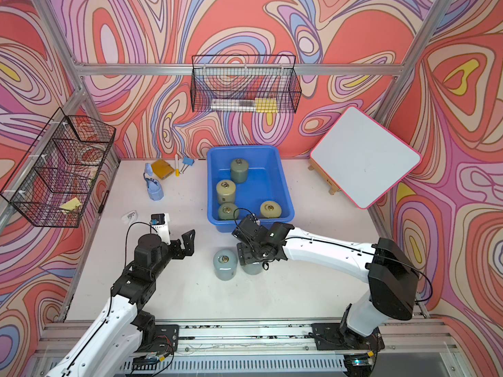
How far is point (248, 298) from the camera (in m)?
0.828
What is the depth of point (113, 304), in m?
0.539
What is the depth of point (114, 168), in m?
1.247
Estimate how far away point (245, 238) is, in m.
0.665
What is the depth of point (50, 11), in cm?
76.6
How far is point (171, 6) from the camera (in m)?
0.788
